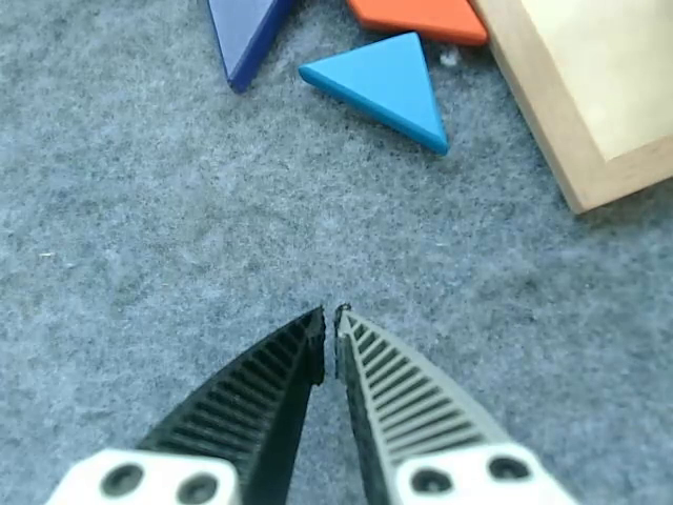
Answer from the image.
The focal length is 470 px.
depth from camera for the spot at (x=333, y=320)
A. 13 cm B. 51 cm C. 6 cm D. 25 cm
A.
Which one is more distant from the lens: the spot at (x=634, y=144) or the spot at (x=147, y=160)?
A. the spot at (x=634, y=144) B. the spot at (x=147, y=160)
B.
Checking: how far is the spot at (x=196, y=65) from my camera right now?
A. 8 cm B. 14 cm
B.
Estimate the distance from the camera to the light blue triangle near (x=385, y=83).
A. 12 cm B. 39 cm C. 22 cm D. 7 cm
A.
